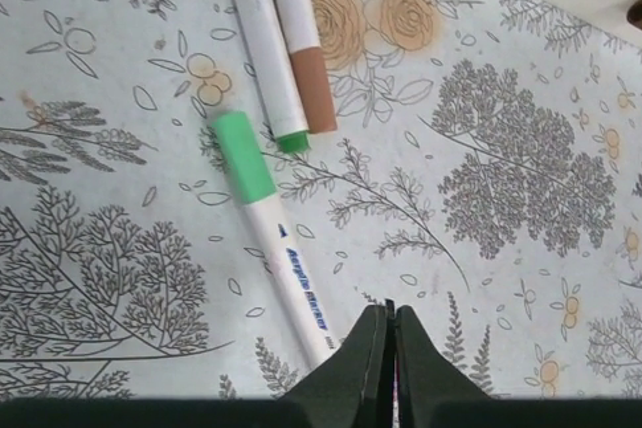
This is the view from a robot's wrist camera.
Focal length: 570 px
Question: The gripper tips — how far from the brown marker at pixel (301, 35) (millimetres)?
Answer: 110 mm

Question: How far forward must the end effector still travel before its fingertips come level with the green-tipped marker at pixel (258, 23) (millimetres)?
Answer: 101 mm

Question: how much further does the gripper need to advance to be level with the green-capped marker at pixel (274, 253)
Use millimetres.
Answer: 47 mm

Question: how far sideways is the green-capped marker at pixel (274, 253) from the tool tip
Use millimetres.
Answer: Left by 43 mm

